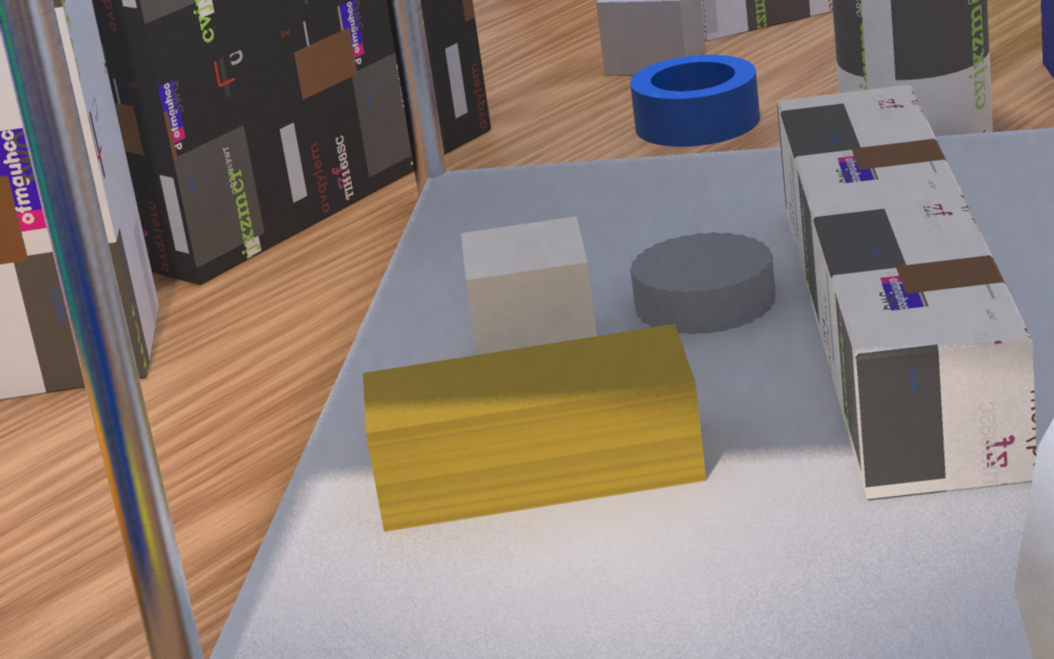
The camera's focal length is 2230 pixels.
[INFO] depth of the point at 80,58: 0.670 meters
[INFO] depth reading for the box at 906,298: 0.558 meters
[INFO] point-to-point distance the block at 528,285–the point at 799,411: 0.084 meters
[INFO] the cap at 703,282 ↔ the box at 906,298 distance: 0.098 meters
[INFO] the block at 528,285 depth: 0.620 meters
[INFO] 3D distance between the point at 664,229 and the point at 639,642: 0.236 meters
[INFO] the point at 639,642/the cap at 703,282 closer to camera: the point at 639,642
